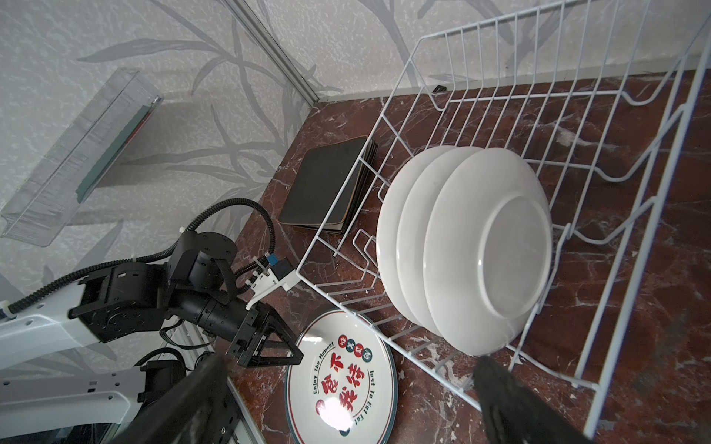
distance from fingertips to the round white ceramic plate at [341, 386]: 34 centimetres
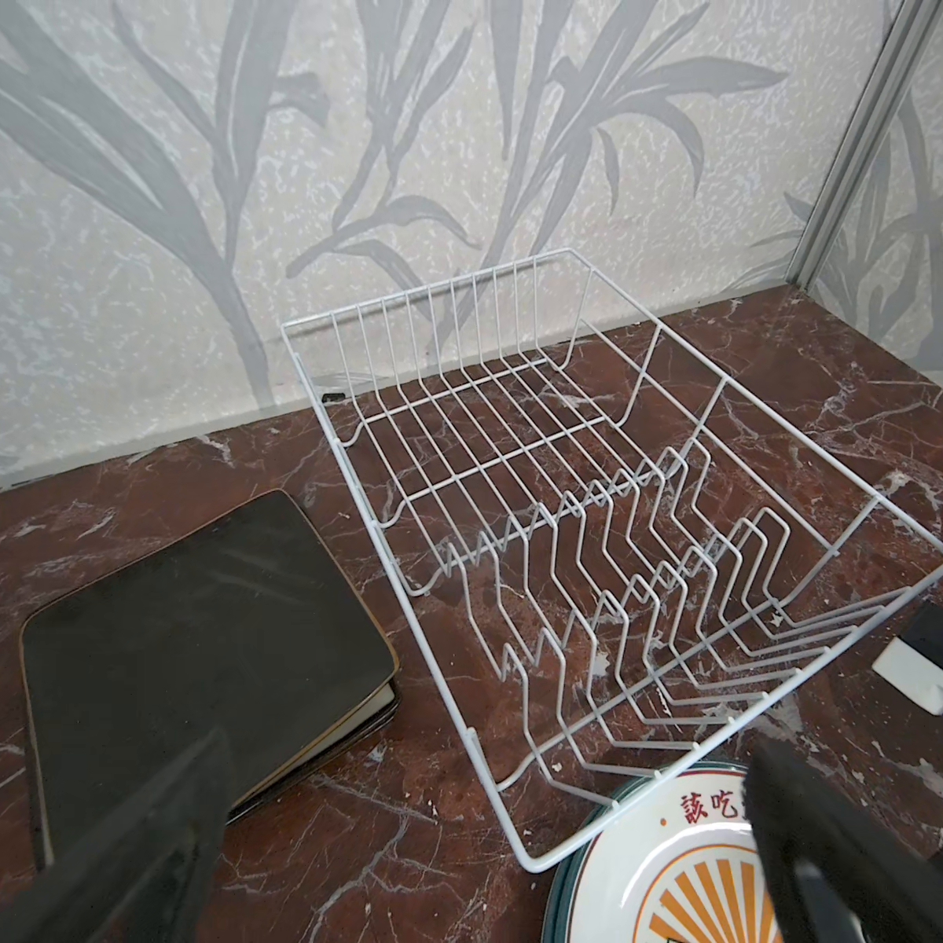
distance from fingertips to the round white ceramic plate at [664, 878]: 29 centimetres
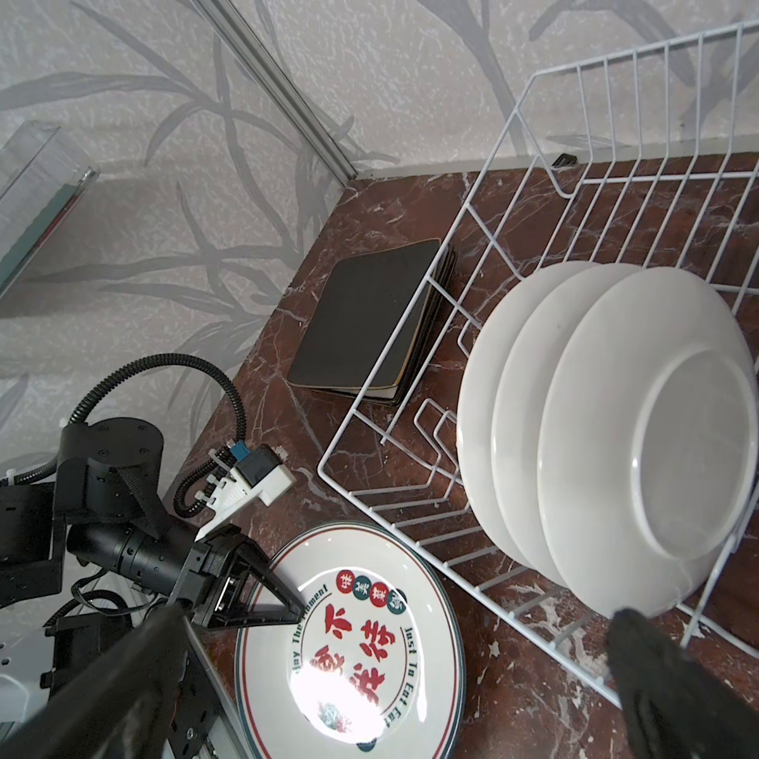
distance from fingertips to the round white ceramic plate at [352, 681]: 35 centimetres
